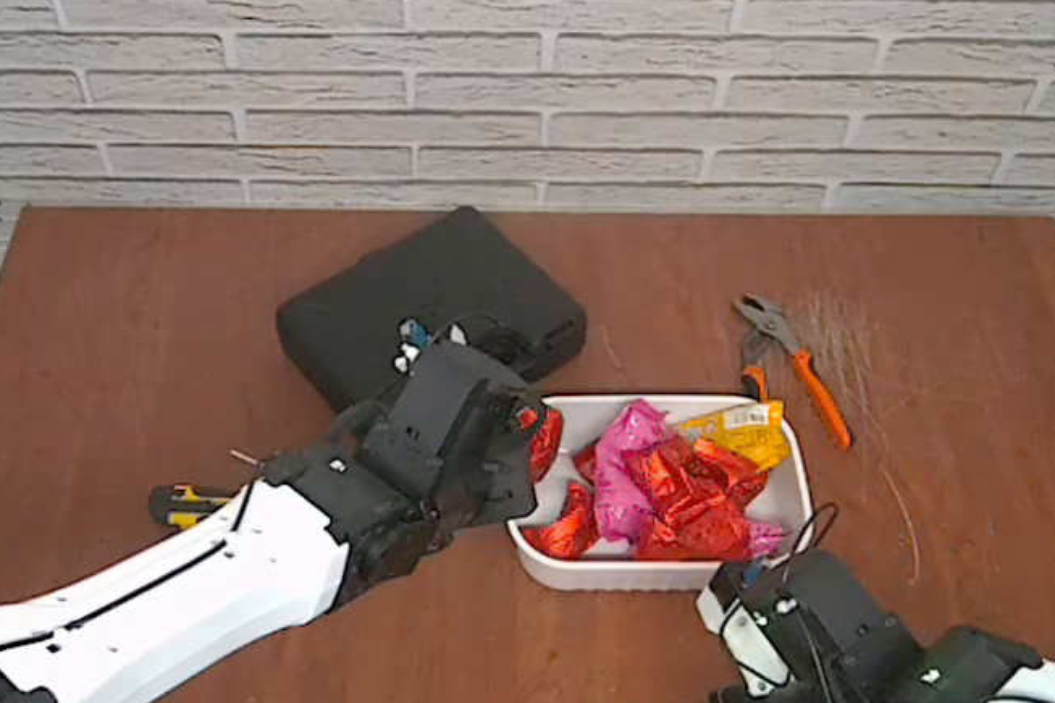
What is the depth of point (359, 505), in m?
0.613
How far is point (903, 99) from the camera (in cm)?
116.4
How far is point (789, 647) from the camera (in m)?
0.691
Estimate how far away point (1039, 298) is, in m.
1.169
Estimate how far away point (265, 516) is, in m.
0.582
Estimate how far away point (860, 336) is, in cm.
113.8
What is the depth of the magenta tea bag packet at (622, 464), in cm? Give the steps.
Opposite edges: (604, 530), (640, 399)
Physical size ≈ 11.4 cm
Apparent size = √((640 − 604)² + (530 − 399)²) = 136 px
Focal length ≈ 1170 px
Distance from the camera = focal length × physical size / apparent size = 1170 × 11.4 / 136 = 98.1 cm
